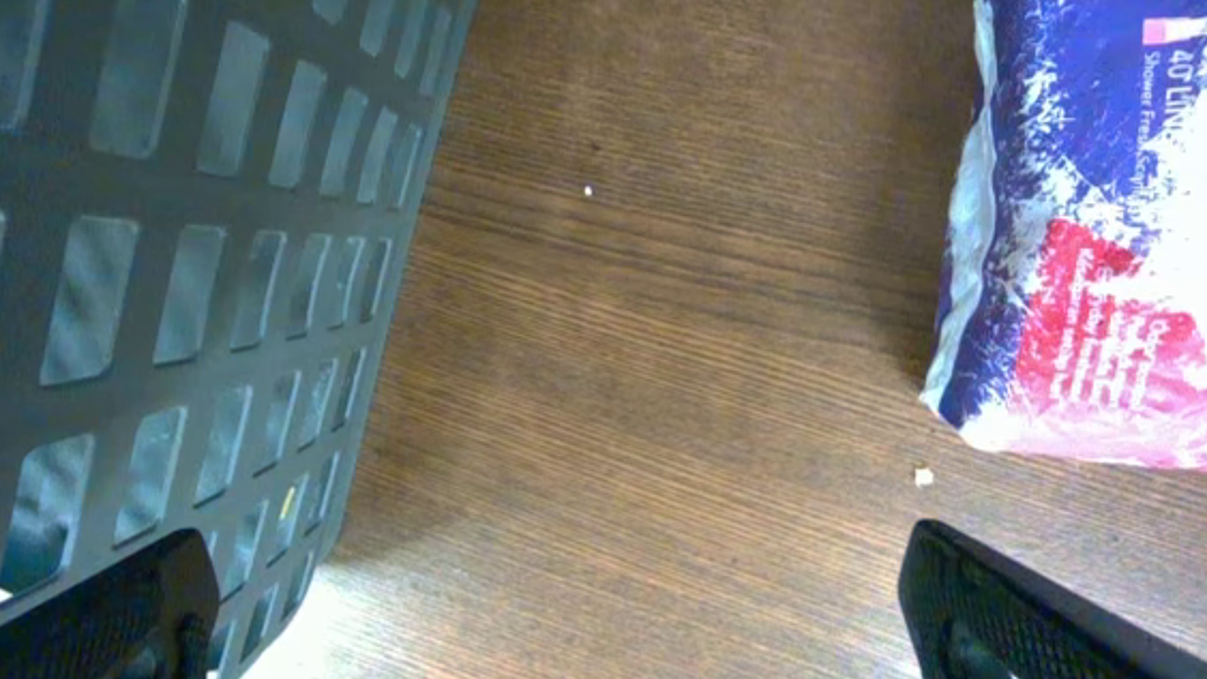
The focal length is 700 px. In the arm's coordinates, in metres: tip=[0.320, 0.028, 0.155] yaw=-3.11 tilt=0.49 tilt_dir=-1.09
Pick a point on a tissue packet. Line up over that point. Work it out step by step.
Tissue packet: pixel (1109, 210)
Spot straight below the gripper: (663, 402)
Error right in the picture ≈ 0.115 m
Error up in the picture ≈ 0.060 m
Picture right, in the arm's axes = (cos(yaw), sin(yaw)) = (cos(-3.11), sin(-3.11)) = (-1.000, -0.032)
Picture up, in the arm's axes = (-sin(yaw), cos(yaw)) = (0.032, -1.000)
Move = error right × picture right + error up × picture up = 0.115 × (-1.000, -0.032) + 0.060 × (0.032, -1.000) = (-0.113, -0.064) m
Goal = tip + move = (0.320, 0.028) + (-0.113, -0.064) = (0.207, -0.036) m
Length of the move = √((-0.113)² + (-0.064)²) = 0.130 m
Lined up already (within 0.02 m)? 0.130 ≥ 0.02, so no
